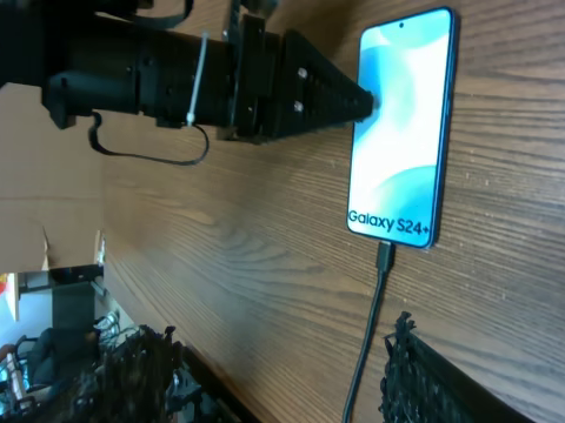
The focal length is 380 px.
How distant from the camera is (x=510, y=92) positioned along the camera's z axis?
223mm

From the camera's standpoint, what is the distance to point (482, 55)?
23.3 centimetres

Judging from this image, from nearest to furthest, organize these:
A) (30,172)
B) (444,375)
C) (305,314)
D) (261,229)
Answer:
1. (444,375)
2. (305,314)
3. (261,229)
4. (30,172)

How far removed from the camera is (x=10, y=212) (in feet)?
2.337

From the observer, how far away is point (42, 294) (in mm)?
3304

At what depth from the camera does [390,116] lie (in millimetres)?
274

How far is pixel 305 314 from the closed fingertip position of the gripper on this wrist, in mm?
277

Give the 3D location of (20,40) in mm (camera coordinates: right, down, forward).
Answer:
(-128, -84, 184)

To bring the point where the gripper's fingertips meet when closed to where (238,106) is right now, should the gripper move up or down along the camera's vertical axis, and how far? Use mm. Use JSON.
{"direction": "up", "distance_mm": 96}

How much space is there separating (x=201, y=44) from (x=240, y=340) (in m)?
0.333

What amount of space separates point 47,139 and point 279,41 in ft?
2.180

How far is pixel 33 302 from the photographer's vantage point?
326.4 centimetres

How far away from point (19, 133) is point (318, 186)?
0.632 meters

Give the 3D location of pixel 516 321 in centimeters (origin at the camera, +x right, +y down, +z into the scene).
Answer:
(13.9, 6.6, 22.6)

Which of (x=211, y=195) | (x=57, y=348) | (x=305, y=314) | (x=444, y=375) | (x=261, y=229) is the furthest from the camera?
(x=57, y=348)

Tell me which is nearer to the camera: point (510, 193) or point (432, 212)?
point (510, 193)

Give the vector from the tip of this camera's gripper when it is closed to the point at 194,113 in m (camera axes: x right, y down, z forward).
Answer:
(-0.055, -0.096, 0.144)

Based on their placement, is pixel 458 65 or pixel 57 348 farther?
pixel 57 348

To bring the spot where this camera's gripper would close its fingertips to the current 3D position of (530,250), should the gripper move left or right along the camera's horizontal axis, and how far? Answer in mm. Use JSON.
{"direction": "right", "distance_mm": 143}

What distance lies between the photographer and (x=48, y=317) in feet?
10.985

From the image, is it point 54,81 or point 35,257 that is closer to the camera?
point 54,81

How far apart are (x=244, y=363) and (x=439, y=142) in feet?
1.090

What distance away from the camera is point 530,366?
0.222 m

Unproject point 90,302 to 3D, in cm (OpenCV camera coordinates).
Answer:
(-172.8, 81.9, 342.0)

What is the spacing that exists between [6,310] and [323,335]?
3.721 metres

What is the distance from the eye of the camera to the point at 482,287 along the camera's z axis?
0.240 m

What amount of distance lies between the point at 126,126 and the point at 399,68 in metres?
0.575
